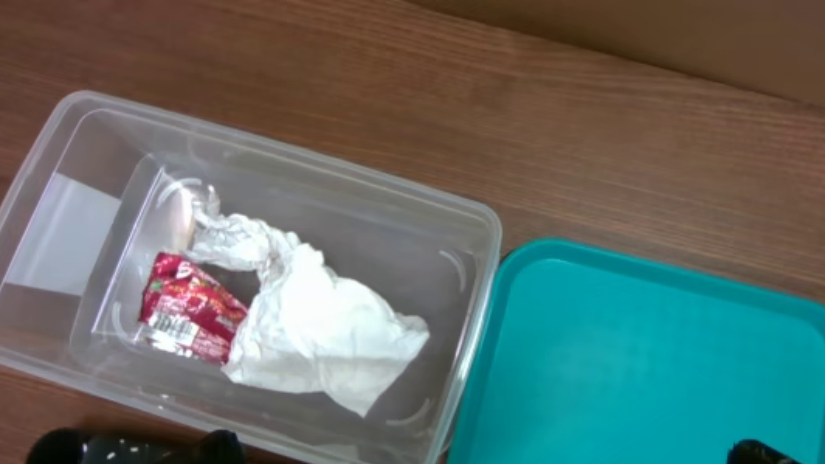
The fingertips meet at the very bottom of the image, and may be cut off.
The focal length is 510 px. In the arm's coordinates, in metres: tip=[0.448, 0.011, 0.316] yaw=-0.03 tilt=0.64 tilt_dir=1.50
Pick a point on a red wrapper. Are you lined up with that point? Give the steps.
Red wrapper: at (186, 303)
Going straight down, the gripper lands at: (471, 394)
Error right in the image ~ -0.217 m
Error up in the image ~ 0.065 m
Image right, in the arm's axes = (cos(yaw), sin(yaw)) = (cos(-0.03), sin(-0.03)) = (1.000, -0.030)
Image up, in the arm's axes = (-sin(yaw), cos(yaw)) = (0.030, 1.000)
Move = error right * image right + error up * image up = -0.217 * (1.000, -0.030) + 0.065 * (0.030, 1.000) = (-0.215, 0.072) m
New position = tip + move = (0.448, 0.011) + (-0.215, 0.072) = (0.233, 0.083) m
Distance to move = sqrt((-0.215)**2 + 0.072**2) = 0.227 m
Lined up (within 0.02 m)? 0.227 >= 0.02, so no
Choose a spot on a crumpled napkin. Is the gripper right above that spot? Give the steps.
Crumpled napkin: at (324, 317)
Going straight down, the gripper lands at: (471, 394)
Error right in the image ~ -0.110 m
Error up in the image ~ 0.056 m
Image right, in the arm's axes = (cos(yaw), sin(yaw)) = (cos(-0.03), sin(-0.03)) = (1.000, -0.030)
Image up, in the arm's axes = (-sin(yaw), cos(yaw)) = (0.030, 1.000)
Move = error right * image right + error up * image up = -0.110 * (1.000, -0.030) + 0.056 * (0.030, 1.000) = (-0.108, 0.059) m
New position = tip + move = (0.448, 0.011) + (-0.108, 0.059) = (0.340, 0.070) m
Distance to move = sqrt((-0.108)**2 + 0.059**2) = 0.123 m
Lined up (within 0.02 m)? 0.123 >= 0.02, so no
